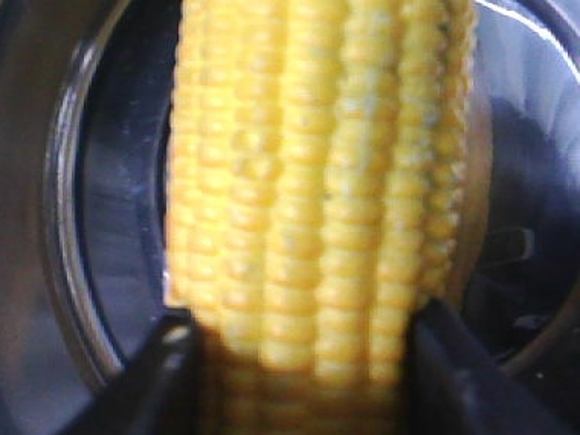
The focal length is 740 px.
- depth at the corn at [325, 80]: 9.8 cm.
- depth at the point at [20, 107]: 21.3 cm.
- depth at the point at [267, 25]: 9.9 cm.
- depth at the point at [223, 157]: 10.2 cm.
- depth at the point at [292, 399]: 9.7 cm.
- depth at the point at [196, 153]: 10.6 cm.
